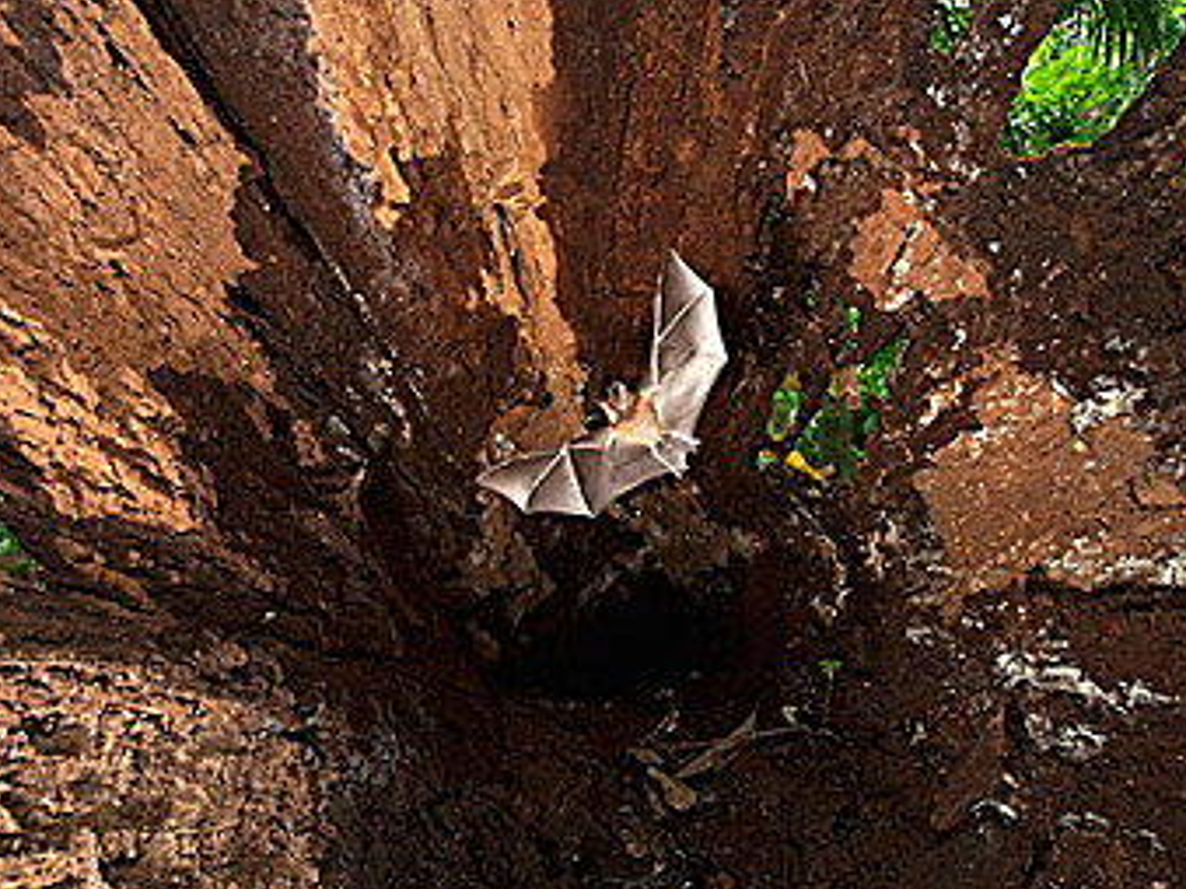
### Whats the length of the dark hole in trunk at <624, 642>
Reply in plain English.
The object referred to as the dark hole in trunk at <624, 642> is roughly 0.315 metres long.

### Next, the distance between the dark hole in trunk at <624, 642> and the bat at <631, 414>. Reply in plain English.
The direct distance between the dark hole in trunk at <624, 642> and the bat at <631, 414> works out to 0.414 metres.

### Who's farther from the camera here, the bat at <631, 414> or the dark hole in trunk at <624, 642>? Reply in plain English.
Of the bat at <631, 414> and the dark hole in trunk at <624, 642>, the camera is farther from the dark hole in trunk.

